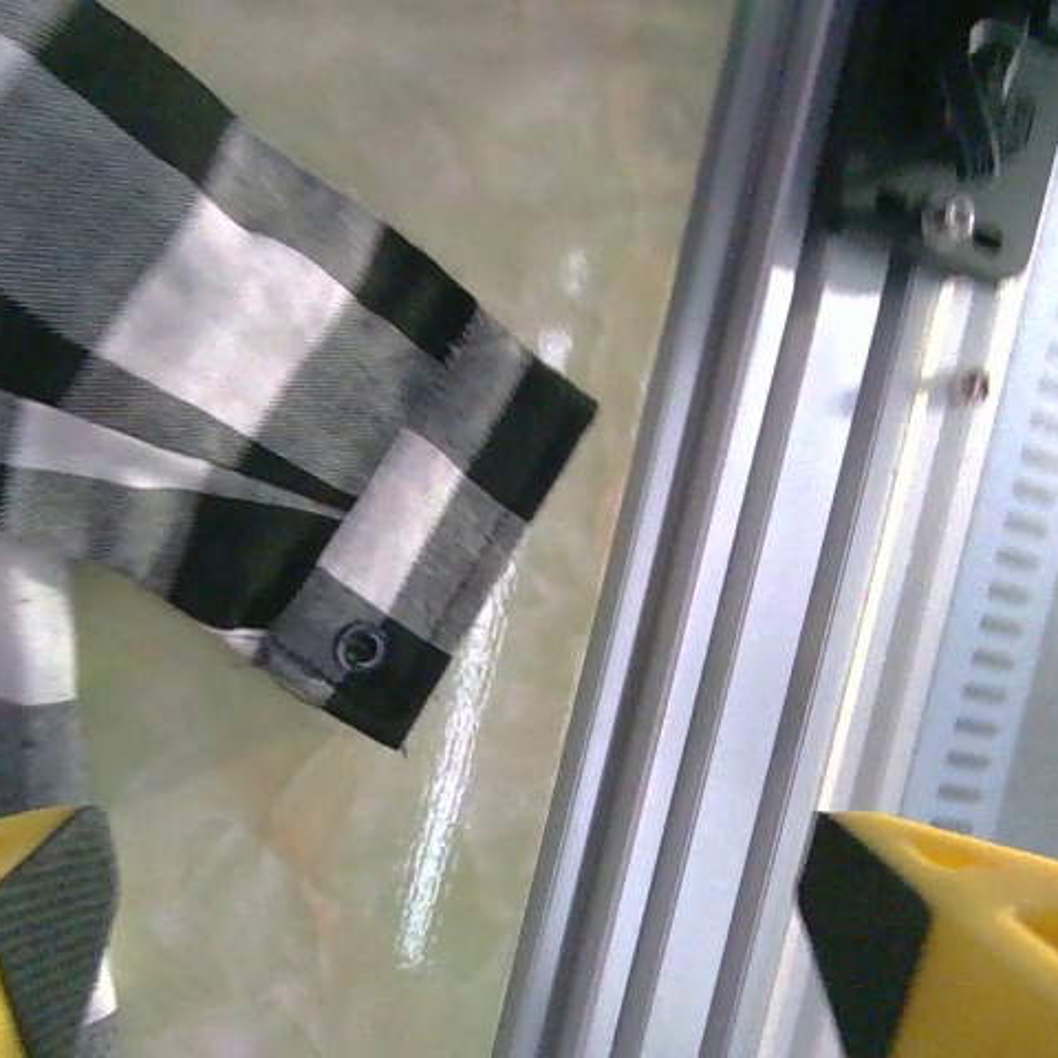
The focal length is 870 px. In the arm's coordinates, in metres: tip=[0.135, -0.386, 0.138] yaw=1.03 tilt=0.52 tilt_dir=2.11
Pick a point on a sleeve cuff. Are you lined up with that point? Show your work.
Sleeve cuff: at (402, 576)
Spot straight below the gripper: (331, 627)
Error right in the picture: about 0.017 m
Error up in the picture: about 0.012 m
Picture right, in the arm's axes = (cos(yaw), sin(yaw)) = (cos(1.03), sin(1.03)) = (0.515, 0.857)
Picture up, in the arm's axes = (-sin(yaw), cos(yaw)) = (-0.857, 0.515)
Move = error right * picture right + error up * picture up = 0.017 * (0.515, 0.857) + 0.012 * (-0.857, 0.515) = (-0.002, 0.021) m
Target = tip + move = (0.135, -0.386) + (-0.002, 0.021) = (0.133, -0.365) m
Distance to move = sqrt((-0.002)^2 + 0.021^2) = 0.021 m
Lined up (within 0.02 m)? 0.021 >= 0.02, so no
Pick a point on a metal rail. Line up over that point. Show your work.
Metal rail: at (732, 549)
Spot straight below the gripper: (331, 627)
Error right in the picture: about 0.114 m
Error up in the picture: about 0.016 m
Picture right, in the arm's axes = (cos(yaw), sin(yaw)) = (cos(1.03), sin(1.03)) = (0.515, 0.857)
Picture up, in the arm's axes = (-sin(yaw), cos(yaw)) = (-0.857, 0.515)
Move = error right * picture right + error up * picture up = 0.114 * (0.515, 0.857) + 0.016 * (-0.857, 0.515) = (0.045, 0.106) m
Target = tip + move = (0.135, -0.386) + (0.045, 0.106) = (0.180, -0.280) m
Distance to move = sqrt(0.045^2 + 0.106^2) = 0.115 m
Lined up to begin with (within 0.02 m)? 0.115 >= 0.02, so no
